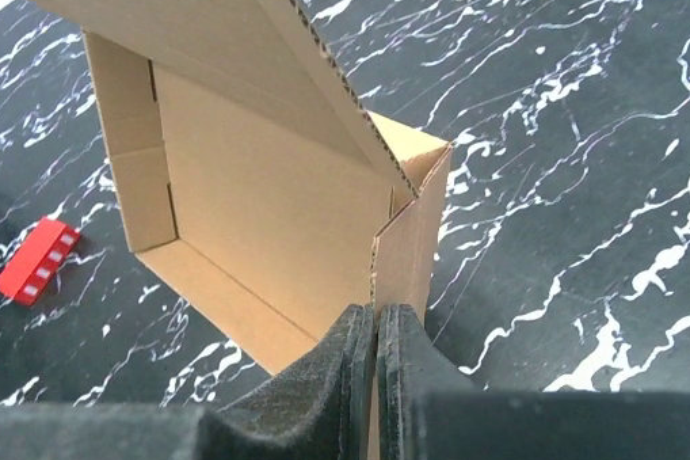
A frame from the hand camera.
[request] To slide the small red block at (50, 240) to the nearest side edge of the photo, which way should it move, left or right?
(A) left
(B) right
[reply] A
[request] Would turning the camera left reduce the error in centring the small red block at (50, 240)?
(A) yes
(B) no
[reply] A
